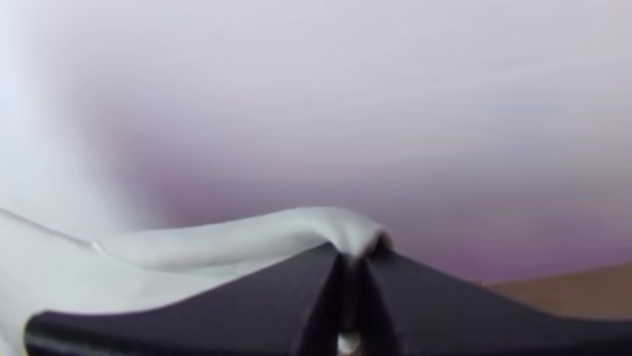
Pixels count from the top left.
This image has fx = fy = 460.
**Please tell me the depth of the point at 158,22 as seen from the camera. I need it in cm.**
44.7 centimeters.

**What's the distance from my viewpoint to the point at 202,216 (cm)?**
58.1 centimeters.

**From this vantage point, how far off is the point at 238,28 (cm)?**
43.1 centimeters.

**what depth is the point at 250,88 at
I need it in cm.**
46.3 centimeters.

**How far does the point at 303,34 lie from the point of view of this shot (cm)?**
41.8 centimeters.

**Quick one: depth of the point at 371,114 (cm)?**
44.5 centimeters.

